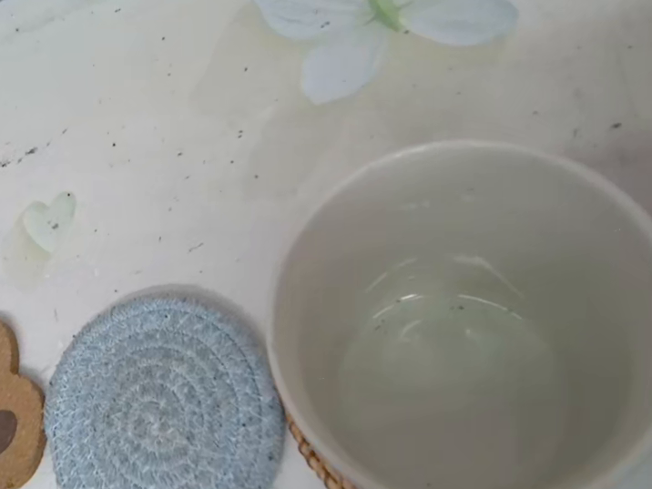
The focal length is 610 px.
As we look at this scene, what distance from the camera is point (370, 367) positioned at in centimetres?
23.9

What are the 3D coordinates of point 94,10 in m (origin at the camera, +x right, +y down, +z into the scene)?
(-0.136, -0.133, 0.352)

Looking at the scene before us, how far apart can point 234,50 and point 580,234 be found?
0.643ft

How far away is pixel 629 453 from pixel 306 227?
82 mm

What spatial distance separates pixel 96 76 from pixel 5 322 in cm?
14.2

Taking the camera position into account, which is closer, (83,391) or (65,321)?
(83,391)

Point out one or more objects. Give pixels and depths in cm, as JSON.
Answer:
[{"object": "lavender cup", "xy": [480, 330], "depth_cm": 24.2}]

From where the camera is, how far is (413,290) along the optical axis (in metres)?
0.239

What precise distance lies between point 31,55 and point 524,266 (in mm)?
293

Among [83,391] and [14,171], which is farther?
[14,171]

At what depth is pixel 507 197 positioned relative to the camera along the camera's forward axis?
0.191 meters

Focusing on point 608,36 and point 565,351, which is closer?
point 565,351

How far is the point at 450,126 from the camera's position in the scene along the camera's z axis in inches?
11.32

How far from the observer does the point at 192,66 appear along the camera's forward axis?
12.70 inches

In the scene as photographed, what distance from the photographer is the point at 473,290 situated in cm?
23.9

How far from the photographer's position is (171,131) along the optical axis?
0.309 m

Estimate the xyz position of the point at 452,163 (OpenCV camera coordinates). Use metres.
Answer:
(0.030, -0.020, 0.186)

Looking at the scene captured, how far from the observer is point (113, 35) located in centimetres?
34.1
